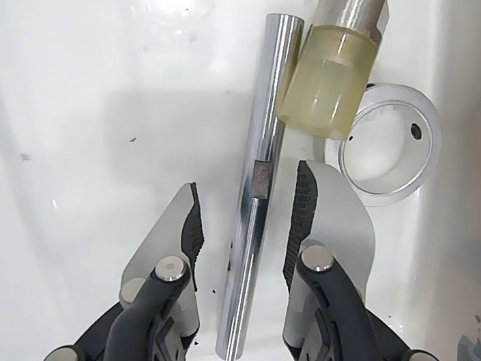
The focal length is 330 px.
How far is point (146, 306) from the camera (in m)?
0.079
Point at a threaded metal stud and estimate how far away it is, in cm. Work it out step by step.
Position in the image: (336, 56)
Edges: (307, 34), (375, 58)
Apparent size = sqrt((375 - 307)^2 + (58 - 34)^2) = 72 px
Actual size: about 2.5 cm
Distance = focal length * actual size / apparent size = 330 * 2.5 / 72 = 11.5 cm
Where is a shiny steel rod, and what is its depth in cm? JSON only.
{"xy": [256, 171], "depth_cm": 13.4}
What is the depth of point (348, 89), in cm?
11.1
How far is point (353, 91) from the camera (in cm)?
11.2
